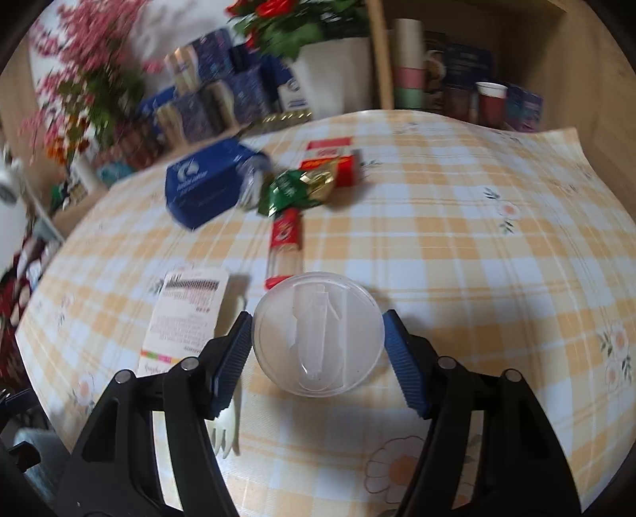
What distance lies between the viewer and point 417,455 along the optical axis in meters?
0.084

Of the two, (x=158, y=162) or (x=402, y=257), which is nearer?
(x=402, y=257)

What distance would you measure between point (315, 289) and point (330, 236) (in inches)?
2.92

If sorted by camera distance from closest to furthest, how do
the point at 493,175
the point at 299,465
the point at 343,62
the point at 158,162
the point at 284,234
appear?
the point at 299,465
the point at 284,234
the point at 493,175
the point at 343,62
the point at 158,162

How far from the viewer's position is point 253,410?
0.115 meters

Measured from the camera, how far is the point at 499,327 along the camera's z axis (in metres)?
0.119

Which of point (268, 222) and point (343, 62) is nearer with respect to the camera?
point (268, 222)

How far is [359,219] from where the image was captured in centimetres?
20.9

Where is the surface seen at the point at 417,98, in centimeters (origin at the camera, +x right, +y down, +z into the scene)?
(19.3, -30.3, 37.5)

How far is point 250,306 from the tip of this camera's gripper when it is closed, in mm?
61

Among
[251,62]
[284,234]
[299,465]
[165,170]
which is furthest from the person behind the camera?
[251,62]

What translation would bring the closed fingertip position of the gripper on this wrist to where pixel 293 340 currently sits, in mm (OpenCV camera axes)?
(-14, 7, -11)

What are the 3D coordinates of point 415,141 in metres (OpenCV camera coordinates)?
(0.141, -0.163, 0.307)

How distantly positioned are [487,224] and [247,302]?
8.27 inches

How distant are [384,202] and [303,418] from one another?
0.618 feet

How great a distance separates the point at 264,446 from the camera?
3.92 inches

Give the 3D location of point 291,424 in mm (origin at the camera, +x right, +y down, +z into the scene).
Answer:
(-14, 91, 108)

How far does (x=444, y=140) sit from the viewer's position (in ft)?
0.991

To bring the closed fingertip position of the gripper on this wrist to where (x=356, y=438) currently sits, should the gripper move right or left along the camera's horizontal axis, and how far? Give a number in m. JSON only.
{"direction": "right", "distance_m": 0.018}

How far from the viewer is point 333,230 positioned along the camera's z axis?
8.06 inches

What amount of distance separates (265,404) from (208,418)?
68 millimetres

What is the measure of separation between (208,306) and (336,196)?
15.8 centimetres

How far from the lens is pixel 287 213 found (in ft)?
0.706

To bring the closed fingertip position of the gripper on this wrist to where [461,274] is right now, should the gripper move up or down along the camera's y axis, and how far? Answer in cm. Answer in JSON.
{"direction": "up", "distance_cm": 2.3}

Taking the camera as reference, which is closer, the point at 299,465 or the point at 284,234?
the point at 299,465

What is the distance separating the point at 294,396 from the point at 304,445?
0.029 meters

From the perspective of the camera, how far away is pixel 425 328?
0.133 m
